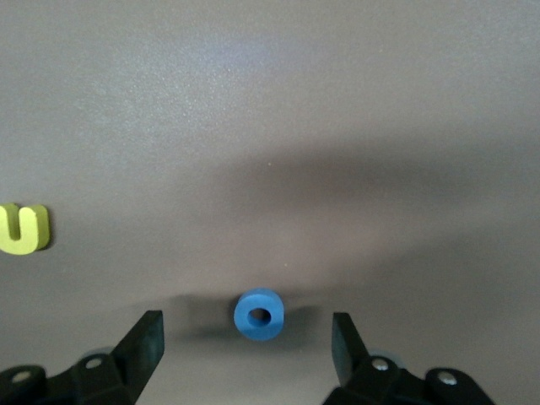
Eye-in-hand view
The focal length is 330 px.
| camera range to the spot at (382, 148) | 5.8in |
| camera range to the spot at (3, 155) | 6.2in |
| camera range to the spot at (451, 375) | 3.9in |
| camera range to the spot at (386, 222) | 6.1in |
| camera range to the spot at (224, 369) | 6.9in |
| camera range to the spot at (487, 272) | 6.1in |
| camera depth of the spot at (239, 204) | 6.1in |
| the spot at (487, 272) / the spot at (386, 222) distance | 2.2in |
